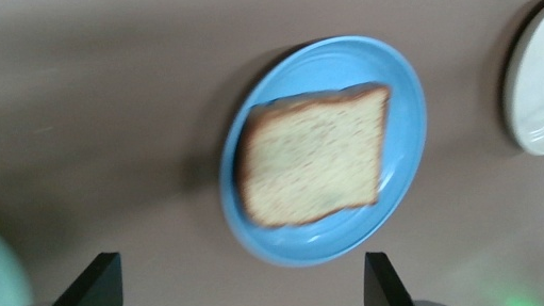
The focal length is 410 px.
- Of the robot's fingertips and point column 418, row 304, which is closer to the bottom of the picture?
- Point column 418, row 304.
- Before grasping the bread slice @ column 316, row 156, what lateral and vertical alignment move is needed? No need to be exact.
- 2 inches to the right, then 0 inches up.
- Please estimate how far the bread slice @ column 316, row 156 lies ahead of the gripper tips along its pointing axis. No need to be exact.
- 7 inches.
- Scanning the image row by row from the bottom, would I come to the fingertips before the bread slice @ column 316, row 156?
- Yes.
